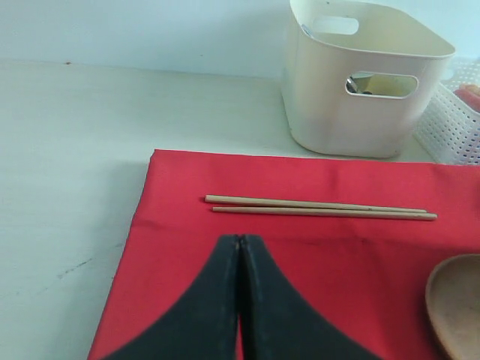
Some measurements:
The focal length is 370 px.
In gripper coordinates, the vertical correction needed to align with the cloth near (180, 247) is 4.3 inches down.
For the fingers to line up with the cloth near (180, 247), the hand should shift 2.1 inches left.
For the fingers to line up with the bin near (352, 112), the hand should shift 5.2 inches right.
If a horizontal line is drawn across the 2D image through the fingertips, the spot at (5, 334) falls below it.
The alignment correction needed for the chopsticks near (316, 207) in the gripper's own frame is 3.1 inches right and 4.1 inches down.
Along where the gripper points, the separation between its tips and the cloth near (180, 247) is 6.9 inches.
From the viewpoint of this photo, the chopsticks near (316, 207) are 15.0 inches away.
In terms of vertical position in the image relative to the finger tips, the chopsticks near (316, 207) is further up.
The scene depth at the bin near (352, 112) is 17.1 inches.
